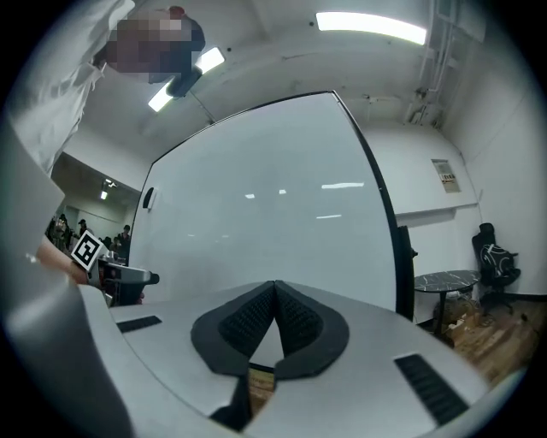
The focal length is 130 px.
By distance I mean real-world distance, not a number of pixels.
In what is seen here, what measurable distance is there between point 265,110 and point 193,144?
0.413m

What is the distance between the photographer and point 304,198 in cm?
30.7

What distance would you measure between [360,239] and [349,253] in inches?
1.59

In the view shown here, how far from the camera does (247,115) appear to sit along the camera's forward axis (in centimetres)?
50.0

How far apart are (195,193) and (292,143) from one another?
0.392m

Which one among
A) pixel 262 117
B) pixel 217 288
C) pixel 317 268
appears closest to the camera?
pixel 317 268

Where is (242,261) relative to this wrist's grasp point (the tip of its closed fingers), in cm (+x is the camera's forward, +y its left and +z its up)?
(20.5, 7.3, -5.7)

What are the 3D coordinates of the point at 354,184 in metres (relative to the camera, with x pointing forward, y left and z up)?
(0.279, -0.196, 0.081)

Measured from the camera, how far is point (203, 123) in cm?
200.0

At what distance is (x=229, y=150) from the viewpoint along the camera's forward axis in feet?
1.476

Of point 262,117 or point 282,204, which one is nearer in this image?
point 282,204

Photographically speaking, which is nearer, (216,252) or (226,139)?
(216,252)

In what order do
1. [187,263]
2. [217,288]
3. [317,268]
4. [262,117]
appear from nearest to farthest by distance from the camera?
1. [317,268]
2. [217,288]
3. [187,263]
4. [262,117]

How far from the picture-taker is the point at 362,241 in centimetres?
24.5

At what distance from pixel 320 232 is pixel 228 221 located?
0.810ft

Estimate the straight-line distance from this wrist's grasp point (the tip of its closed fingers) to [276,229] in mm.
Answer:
203

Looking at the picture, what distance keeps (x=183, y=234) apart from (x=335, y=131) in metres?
0.620

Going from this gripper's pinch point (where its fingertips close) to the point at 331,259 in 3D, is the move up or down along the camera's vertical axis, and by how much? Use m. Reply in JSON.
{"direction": "down", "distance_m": 0.036}

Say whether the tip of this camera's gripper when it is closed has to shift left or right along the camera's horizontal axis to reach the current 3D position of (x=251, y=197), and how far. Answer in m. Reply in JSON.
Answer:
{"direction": "left", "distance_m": 0.055}

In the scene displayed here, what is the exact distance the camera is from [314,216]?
0.950ft

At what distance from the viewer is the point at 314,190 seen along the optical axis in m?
0.306

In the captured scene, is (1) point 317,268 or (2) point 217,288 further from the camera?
(2) point 217,288

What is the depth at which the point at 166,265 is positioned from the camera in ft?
1.333

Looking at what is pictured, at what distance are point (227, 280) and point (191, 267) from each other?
0.154 metres

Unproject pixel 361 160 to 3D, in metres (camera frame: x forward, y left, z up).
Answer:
(0.288, -0.235, 0.153)

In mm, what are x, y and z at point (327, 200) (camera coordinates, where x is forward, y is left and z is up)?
(289, -127, 40)

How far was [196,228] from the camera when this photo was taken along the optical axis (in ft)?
1.285
